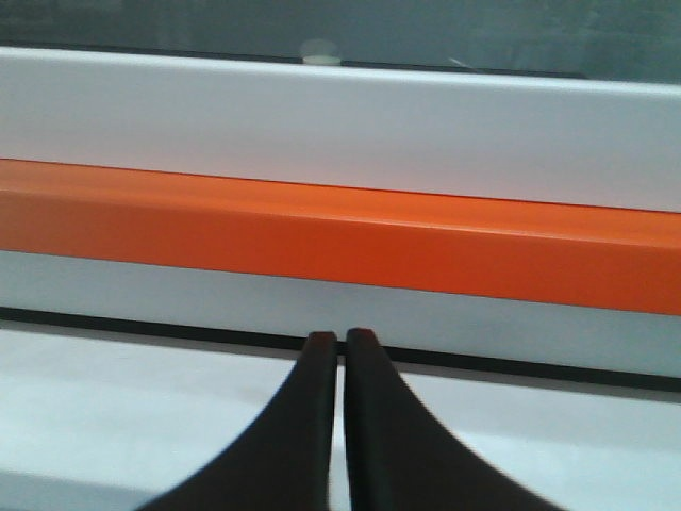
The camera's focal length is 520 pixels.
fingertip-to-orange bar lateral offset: right by 0.074 m
